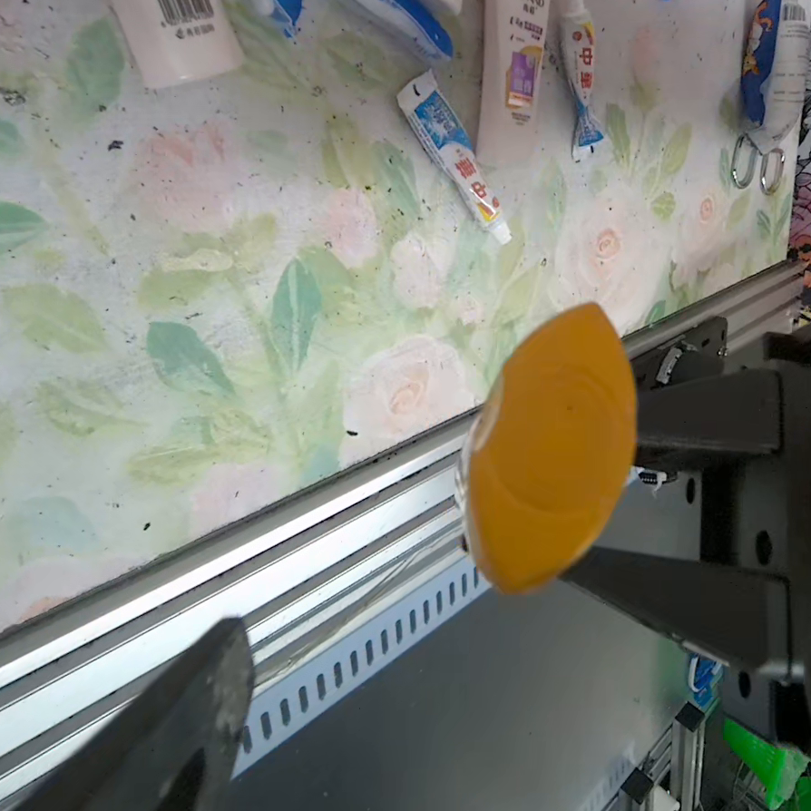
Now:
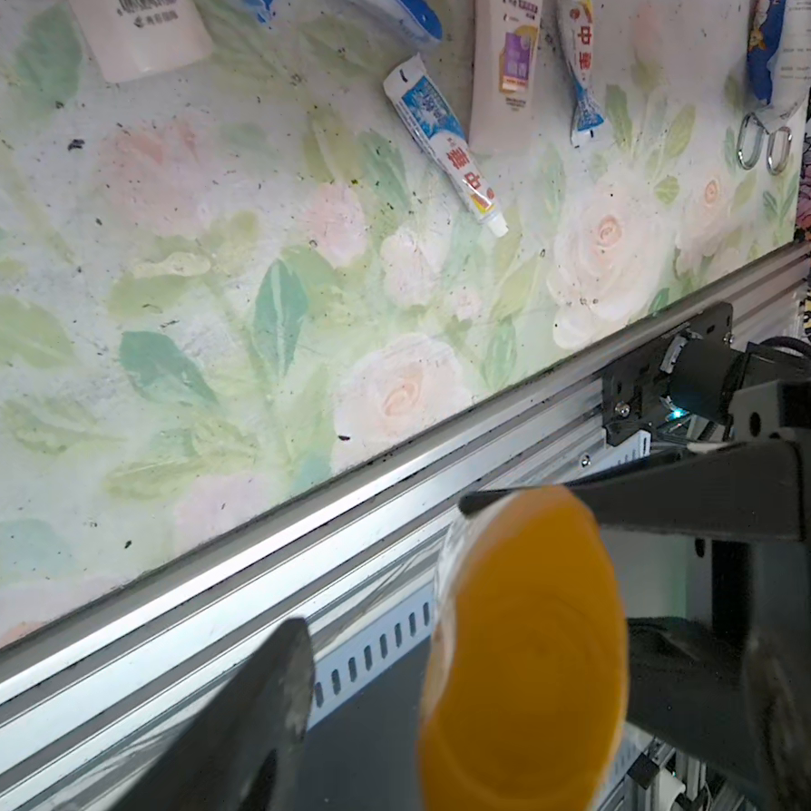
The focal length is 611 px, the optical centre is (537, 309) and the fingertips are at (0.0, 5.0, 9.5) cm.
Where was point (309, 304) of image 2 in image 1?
[323, 302]
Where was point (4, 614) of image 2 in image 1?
[30, 588]
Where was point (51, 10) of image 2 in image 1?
[99, 22]
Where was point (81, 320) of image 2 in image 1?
[112, 309]
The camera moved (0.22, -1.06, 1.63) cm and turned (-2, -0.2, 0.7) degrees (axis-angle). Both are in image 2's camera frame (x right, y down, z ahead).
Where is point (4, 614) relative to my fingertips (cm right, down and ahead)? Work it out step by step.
Match in image 1: (30, 588)
Lens distortion: small
Without the rotation = (30, 588) rotated by (2, 0.2, -0.7) degrees = (45, 568)
Parallax in y = 568 − 614 = -46 px
Pixels from centre = 568 − 309 = 259 px
Depth = (focal length × move down − pixels from centre × move ahead) ÷ parallax = (611 × (-1.06) − 259 × 1.63) ÷ (-46) = (-647.66 − 422.17) ÷ (-46) = -1069.83 ÷ (-46) = 23.3 cm
Right of the camera ≈ -20.3 cm
Down from the camera ≈ 10.9 cm
From the fingertips = (right, down, depth) − fingertips = (-20.3, 10.9, 23.3) − (0.0, 5.0, 9.5) = (-20.3, 5.9, 13.8) cm
Is that point where the fingertips would close? no
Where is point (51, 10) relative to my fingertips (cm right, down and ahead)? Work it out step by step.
Match in image 1: (99, 22)
Lens distortion: small
Without the rotation = (99, 22) rotated by (2, 0.2, -0.7) degrees = (91, 2)
Parallax in x = 91 − 51 = 40 px
Pixels from centre = 91 − 537 = -446 px
Depth = (focal length × move right − pixels from centre × move ahead) ÷ parallax = (611 × 0.22 − (-446) × 1.63) ÷ 40 = (134.42 − (-726.98)) ÷ 40 = 861.4 ÷ 40 = 21.5 cm
Right of the camera ≈ -17.1 cm
Down from the camera ≈ -9.9 cm
From the fingertips = (right, down, depth) − fingertips = (-17.1, -9.9, 21.5) − (0.0, 5.0, 9.5) = (-17.1, -14.9, 12.0) cm
Is that point where the fingertips would close? no
